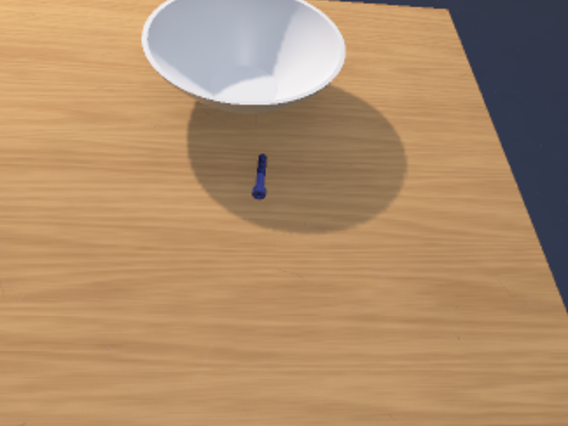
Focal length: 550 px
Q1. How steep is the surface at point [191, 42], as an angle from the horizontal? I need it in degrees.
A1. 42

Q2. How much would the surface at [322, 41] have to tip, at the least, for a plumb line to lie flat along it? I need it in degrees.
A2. 39

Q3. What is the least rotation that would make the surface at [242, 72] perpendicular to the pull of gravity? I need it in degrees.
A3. 3

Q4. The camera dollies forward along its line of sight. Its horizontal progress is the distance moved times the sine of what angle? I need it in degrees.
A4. 40

